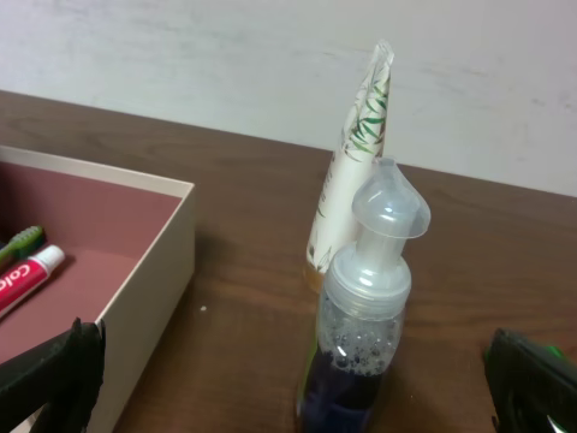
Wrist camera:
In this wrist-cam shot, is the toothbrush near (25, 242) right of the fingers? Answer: no
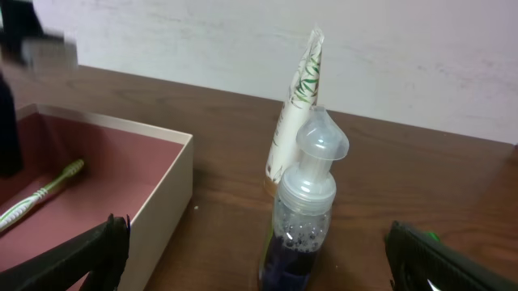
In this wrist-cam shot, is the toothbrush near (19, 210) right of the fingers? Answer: no
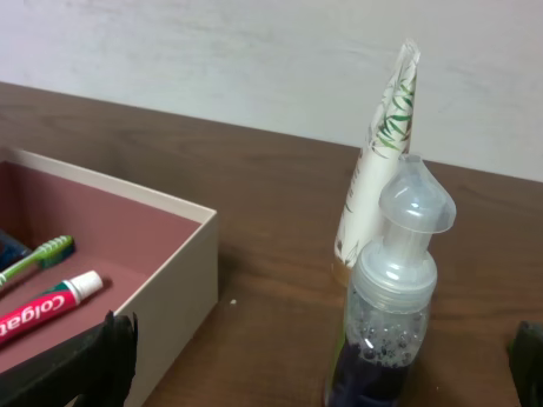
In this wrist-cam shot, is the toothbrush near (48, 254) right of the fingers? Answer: no
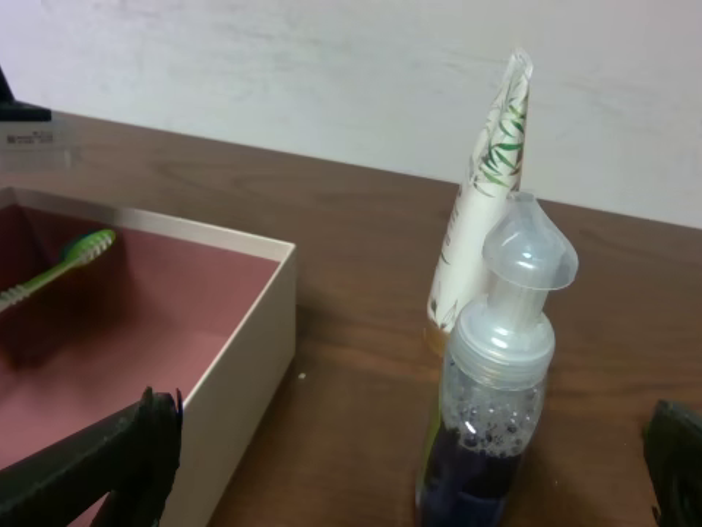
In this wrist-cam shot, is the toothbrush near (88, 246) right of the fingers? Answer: no
